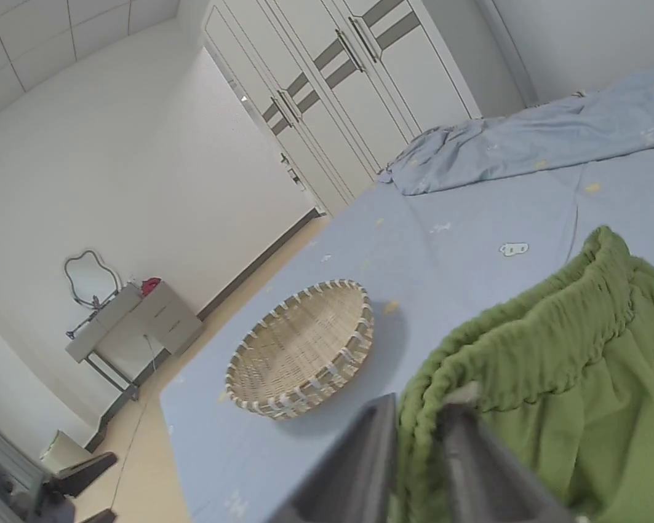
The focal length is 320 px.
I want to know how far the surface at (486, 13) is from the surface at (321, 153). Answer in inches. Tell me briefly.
Roughly 51.1 inches.
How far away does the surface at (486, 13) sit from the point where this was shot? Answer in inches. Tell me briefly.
It's roughly 45.4 inches from the lens.
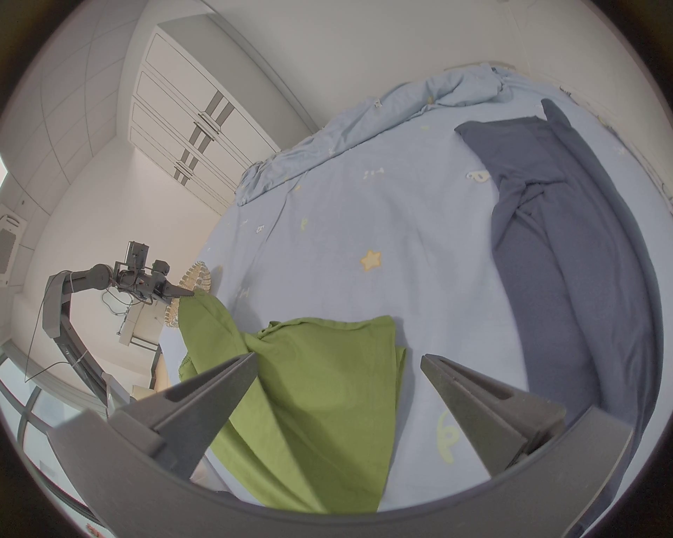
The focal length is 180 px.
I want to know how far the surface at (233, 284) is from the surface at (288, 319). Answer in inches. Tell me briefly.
Roughly 11.3 inches.
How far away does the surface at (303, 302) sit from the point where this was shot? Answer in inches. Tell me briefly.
It's roughly 11.5 inches from the lens.
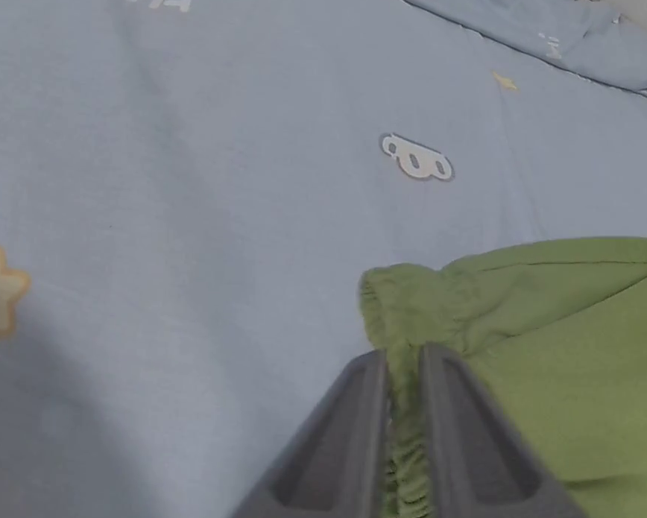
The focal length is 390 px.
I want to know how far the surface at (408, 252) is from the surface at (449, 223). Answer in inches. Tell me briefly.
Roughly 1.4 inches.
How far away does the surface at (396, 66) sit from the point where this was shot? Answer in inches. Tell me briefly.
It's roughly 11.1 inches from the lens.
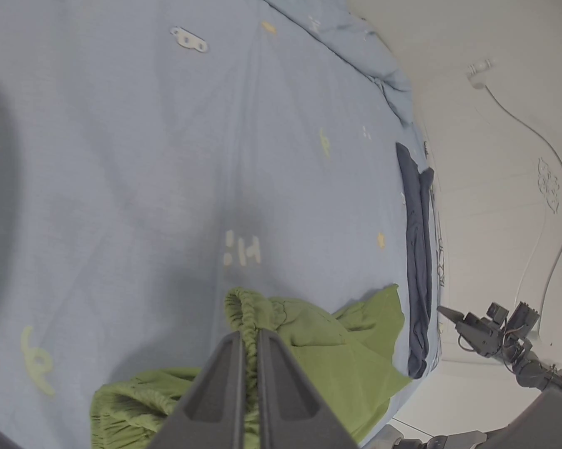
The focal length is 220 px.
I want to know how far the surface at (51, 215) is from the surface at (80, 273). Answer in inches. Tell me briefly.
Roughly 1.8 inches.
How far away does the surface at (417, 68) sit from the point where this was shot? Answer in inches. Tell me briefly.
It's roughly 45.0 inches from the lens.
